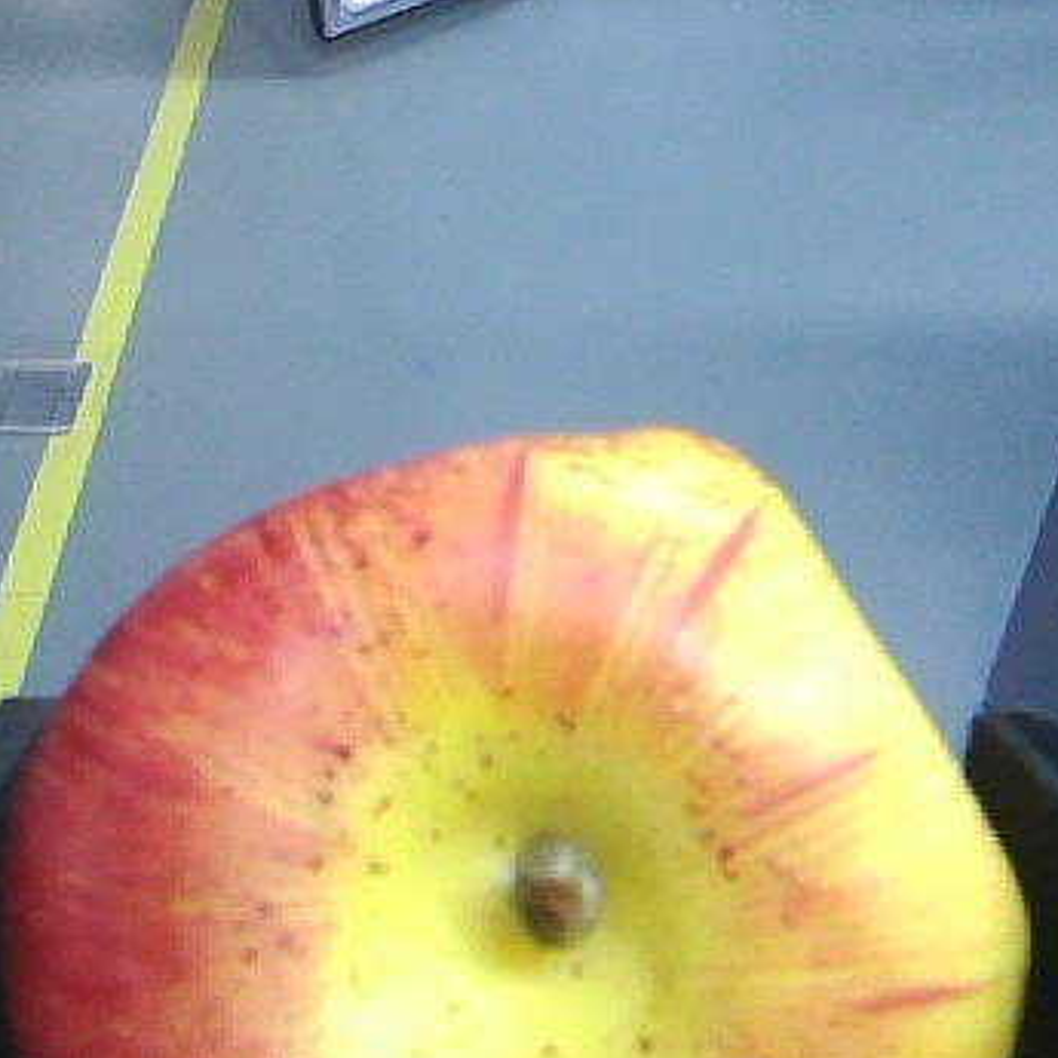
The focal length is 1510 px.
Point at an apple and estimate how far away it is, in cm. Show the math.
Position in the image: (504, 851)
Edges: (13, 824), (982, 824)
Apparent span = 982 - 13 = 969 px
Real span ~ 6.2 cm
Distance from the camera = focal length * real span / apparent span = 1510 * 6.2 / 969 = 9.7 cm
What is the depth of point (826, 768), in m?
0.097
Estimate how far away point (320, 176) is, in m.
2.028
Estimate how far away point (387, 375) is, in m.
1.765
